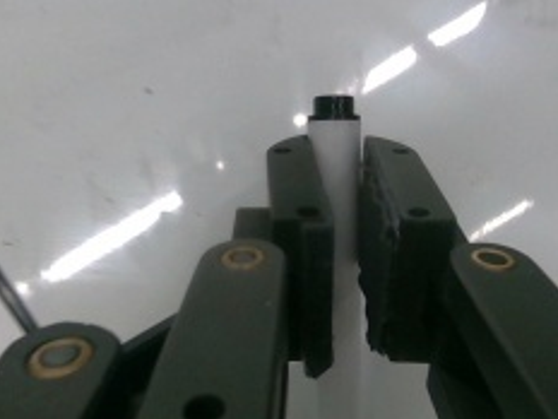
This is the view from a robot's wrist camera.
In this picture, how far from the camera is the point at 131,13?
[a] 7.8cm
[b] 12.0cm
[b]
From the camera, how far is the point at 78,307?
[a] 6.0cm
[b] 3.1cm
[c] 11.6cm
[c]
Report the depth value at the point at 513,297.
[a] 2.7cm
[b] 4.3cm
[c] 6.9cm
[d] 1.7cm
[c]
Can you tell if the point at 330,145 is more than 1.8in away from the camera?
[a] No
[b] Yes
[b]
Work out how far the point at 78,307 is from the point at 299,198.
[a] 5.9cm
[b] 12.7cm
[a]
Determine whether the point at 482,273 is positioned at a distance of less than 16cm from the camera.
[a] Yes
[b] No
[a]
